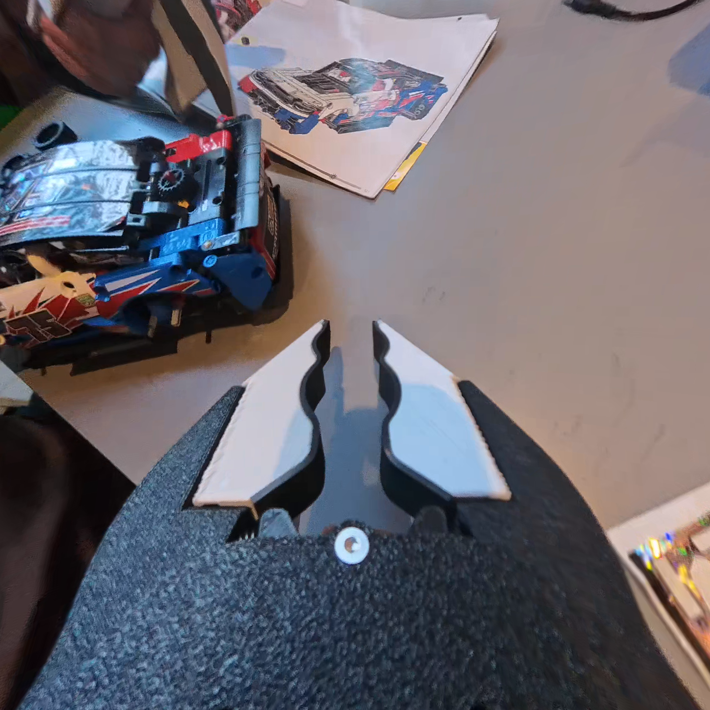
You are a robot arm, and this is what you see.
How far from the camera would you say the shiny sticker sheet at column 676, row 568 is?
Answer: 13.1 cm
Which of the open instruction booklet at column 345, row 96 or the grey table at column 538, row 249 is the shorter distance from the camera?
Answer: the grey table
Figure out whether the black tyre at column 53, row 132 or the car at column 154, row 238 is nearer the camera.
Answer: the car
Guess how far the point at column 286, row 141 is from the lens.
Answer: 26.1 cm
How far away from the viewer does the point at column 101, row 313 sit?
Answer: 17.4 cm
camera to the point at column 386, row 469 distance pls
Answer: 7.6 cm
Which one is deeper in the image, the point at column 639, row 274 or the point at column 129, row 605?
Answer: the point at column 639, row 274
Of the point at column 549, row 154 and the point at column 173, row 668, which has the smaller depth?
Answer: the point at column 173, row 668
